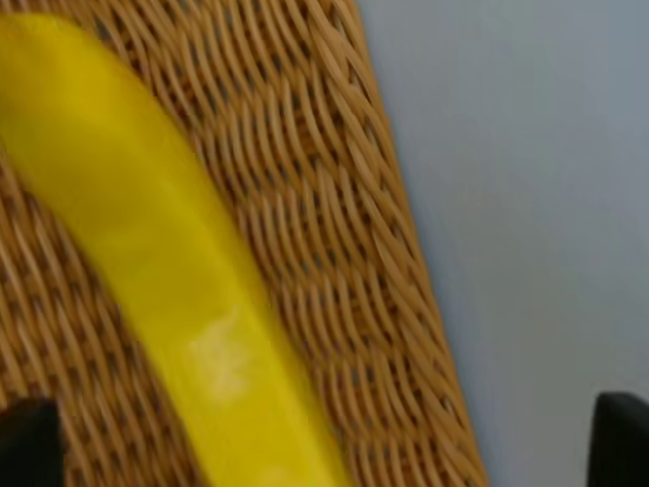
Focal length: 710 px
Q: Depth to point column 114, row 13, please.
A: 19.2 centimetres from the camera.
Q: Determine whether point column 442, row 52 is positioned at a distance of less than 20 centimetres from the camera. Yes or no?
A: Yes
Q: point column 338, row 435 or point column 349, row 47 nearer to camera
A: Point column 349, row 47, by the look of it.
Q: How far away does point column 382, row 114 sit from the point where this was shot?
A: Somewhere near 17.2 centimetres.
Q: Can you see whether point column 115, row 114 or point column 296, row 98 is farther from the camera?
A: point column 296, row 98
